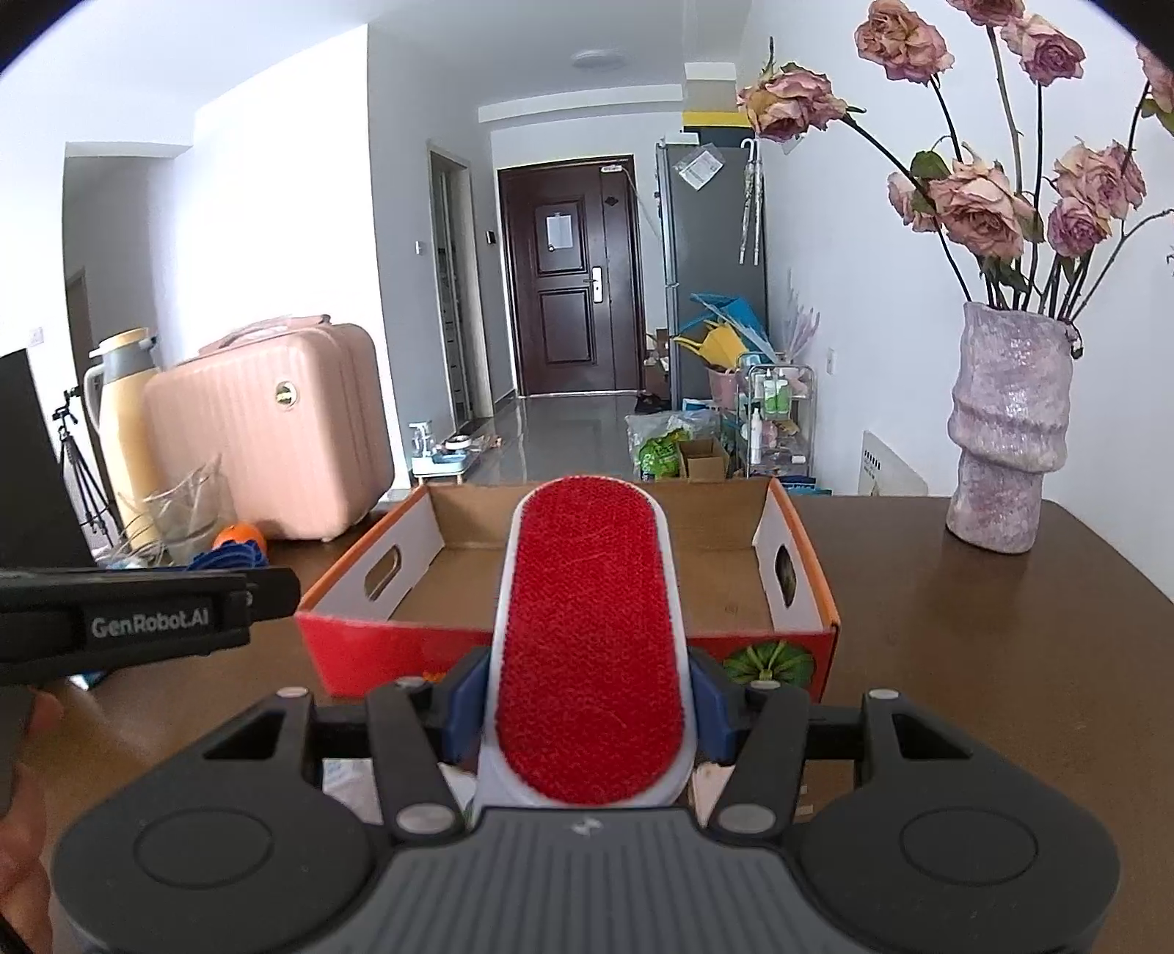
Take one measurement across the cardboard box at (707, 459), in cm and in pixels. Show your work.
True span ~ 20.7 cm
Edge pixels: (679, 461), (728, 458)
Span in pixels = sqrt((728 - 679)**2 + (461 - 458)**2) = 49 px
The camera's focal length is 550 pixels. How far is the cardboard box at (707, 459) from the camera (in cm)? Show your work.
Distance = focal length * true span / span in pixels = 550 * 20.7 / 49 = 232.3 cm
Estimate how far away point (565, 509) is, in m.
0.17
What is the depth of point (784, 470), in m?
2.00
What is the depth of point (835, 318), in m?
1.59
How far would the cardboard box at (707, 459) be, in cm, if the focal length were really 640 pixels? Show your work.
Distance = focal length * true span / span in pixels = 640 * 20.7 / 49 = 270.4 cm
